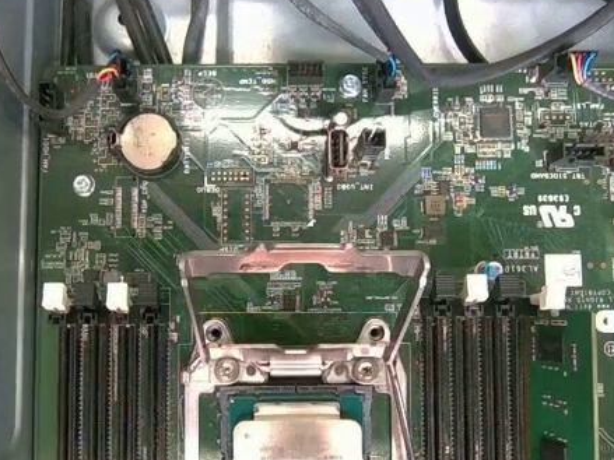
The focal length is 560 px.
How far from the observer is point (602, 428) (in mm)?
192

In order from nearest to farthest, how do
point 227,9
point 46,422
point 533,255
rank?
point 46,422 < point 533,255 < point 227,9

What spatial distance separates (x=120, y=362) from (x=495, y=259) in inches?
5.29

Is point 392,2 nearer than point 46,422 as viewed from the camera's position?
No

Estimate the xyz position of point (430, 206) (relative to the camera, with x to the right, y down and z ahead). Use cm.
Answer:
(4.2, -0.8, 19.7)

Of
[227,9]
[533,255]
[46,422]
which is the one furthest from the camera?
[227,9]

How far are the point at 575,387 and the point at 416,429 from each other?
5.2 centimetres

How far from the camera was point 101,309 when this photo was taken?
17.7 cm

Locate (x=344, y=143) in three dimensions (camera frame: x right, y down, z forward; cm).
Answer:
(1.2, -2.8, 18.9)

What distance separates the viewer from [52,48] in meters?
0.207

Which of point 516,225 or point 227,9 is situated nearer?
point 516,225

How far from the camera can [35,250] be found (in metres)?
0.188

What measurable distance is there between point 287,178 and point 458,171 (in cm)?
6.0

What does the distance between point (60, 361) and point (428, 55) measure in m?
0.176

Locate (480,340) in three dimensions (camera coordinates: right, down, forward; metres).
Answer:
(0.059, 0.038, 0.190)

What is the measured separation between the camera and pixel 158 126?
19.2 cm

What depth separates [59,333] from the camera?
181 mm

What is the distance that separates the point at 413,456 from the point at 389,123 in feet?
0.381

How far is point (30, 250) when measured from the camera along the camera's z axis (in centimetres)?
18.6

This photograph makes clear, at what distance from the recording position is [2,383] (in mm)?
165

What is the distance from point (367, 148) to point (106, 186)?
3.63 inches

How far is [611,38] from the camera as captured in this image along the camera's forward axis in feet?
0.736

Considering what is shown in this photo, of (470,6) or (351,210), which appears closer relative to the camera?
(351,210)
